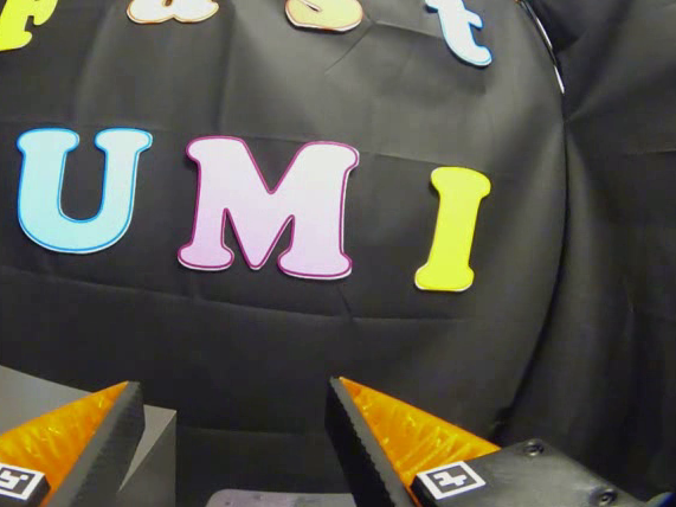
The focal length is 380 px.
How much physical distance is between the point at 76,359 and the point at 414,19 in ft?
4.162

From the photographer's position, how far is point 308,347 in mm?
798

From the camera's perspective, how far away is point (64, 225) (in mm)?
668

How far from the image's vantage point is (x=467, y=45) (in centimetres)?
80.6

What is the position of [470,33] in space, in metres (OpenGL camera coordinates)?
(0.401, 0.637, -0.807)

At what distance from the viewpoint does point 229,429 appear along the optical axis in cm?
78.2

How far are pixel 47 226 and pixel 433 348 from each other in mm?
940

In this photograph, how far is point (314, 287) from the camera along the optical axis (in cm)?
78.9

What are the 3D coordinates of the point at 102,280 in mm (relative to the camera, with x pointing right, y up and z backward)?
(-493, -74, -699)

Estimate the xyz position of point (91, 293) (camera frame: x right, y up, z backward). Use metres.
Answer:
(-0.521, -0.109, -0.696)

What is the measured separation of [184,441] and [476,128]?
1.102 m

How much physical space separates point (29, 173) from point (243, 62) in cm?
57.9

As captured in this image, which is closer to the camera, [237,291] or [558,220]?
[237,291]

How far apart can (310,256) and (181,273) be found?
0.268 metres

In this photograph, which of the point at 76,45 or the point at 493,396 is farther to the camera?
the point at 493,396

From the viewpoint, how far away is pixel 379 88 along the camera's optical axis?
0.780m

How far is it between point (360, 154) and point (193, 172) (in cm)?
35.2

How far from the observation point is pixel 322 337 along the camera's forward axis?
0.802m

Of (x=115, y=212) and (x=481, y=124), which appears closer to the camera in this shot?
(x=115, y=212)

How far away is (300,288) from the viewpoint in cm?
78.3

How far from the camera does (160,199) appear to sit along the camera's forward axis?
0.711m
